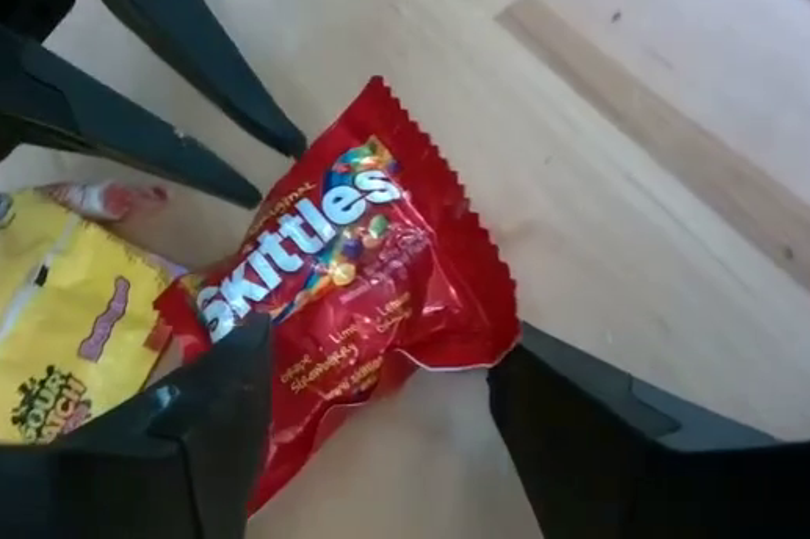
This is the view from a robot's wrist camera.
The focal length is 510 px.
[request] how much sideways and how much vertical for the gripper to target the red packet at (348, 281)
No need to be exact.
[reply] Roughly 9 mm left and 14 mm up.
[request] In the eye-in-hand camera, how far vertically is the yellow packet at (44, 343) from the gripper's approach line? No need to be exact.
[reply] Move 12 mm down.
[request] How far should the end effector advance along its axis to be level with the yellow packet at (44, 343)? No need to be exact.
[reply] Approx. 19 mm.
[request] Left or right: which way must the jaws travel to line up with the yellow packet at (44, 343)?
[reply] I'd say left.
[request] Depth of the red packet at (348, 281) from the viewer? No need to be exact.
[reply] It's roughly 103 mm from the lens.
